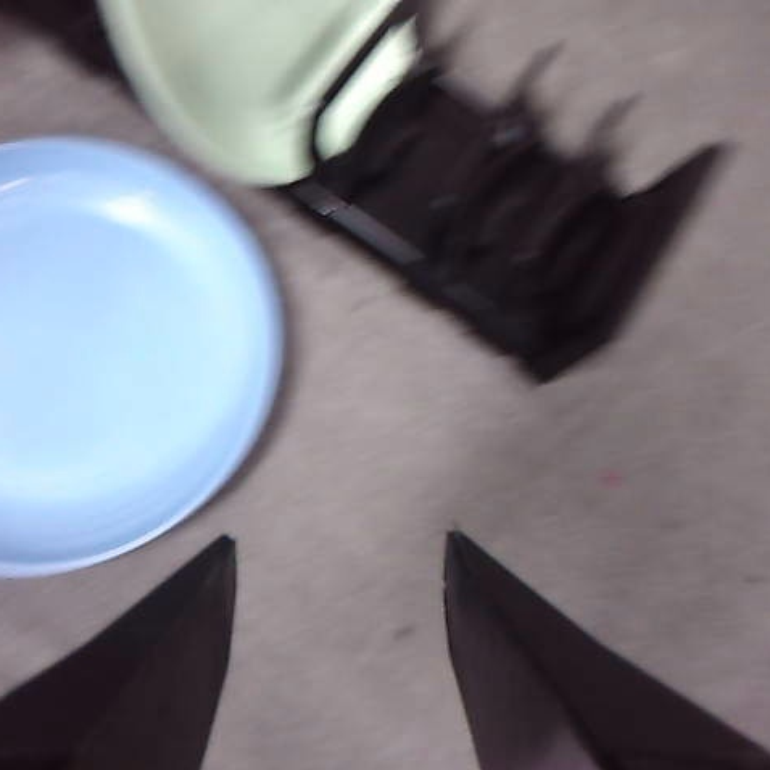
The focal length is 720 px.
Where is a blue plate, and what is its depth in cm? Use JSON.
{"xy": [42, 347], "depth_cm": 34.7}
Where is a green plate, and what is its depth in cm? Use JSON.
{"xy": [245, 73], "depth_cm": 35.2}
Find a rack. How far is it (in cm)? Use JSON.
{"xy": [503, 242], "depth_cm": 38.9}
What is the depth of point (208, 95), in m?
0.333
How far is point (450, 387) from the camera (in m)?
0.376
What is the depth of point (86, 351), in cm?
35.0
